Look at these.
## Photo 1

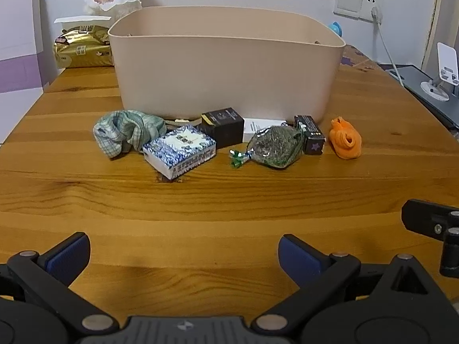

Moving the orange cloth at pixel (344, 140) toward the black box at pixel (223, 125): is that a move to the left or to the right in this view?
Left.
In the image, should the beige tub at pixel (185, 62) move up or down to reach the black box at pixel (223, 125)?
Down.
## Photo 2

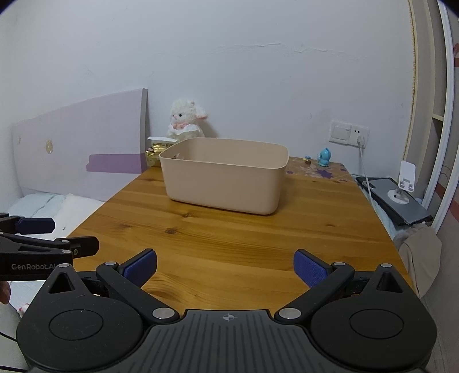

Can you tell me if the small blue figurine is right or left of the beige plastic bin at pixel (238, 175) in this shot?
Right.
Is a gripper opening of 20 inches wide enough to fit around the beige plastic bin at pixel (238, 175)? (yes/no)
Yes.
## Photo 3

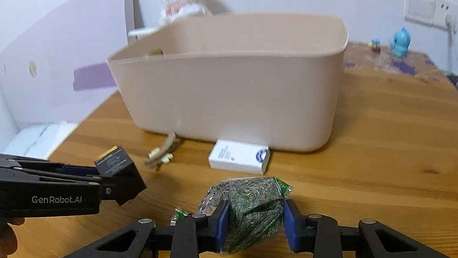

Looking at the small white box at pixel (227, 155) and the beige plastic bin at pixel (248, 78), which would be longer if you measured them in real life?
The beige plastic bin.
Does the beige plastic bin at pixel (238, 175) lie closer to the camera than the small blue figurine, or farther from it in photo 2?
Closer.
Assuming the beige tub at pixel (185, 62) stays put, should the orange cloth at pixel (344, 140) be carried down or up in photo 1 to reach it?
Up.
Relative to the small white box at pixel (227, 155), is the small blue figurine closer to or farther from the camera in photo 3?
Farther.
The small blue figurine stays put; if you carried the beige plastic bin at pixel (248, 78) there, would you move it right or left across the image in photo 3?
Right.
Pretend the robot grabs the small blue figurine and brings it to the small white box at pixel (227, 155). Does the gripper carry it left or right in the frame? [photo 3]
Left.
